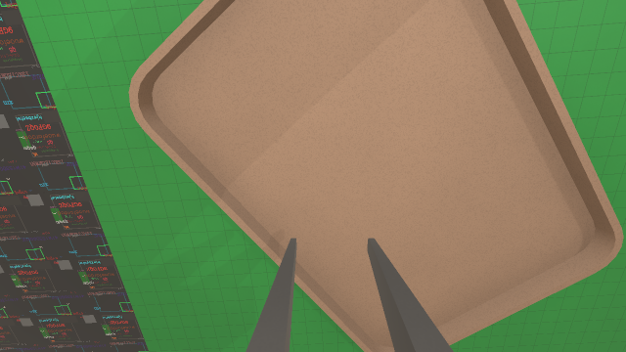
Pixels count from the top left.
**Question:** Is it the spot at pixel column 232, row 23 or the tray located at column 384, row 152 that's closer to the camera?
1) the spot at pixel column 232, row 23 2) the tray located at column 384, row 152
**Answer:** 1

**Question:** Is it the spot at pixel column 330, row 22 or the spot at pixel column 402, row 204 that's closer to the camera?
1) the spot at pixel column 330, row 22 2) the spot at pixel column 402, row 204
**Answer:** 1

**Question:** At what distance from the camera does the spot at pixel column 84, row 5 appear?
1) 34 centimeters 2) 7 centimeters 3) 16 centimeters
**Answer:** 3

**Question:** I need the actual distance from the tray located at column 384, row 152 to the spot at pixel column 309, row 138, not the on-screen one.
1) 8 centimeters 2) 4 centimeters 3) 5 centimeters
**Answer:** 3

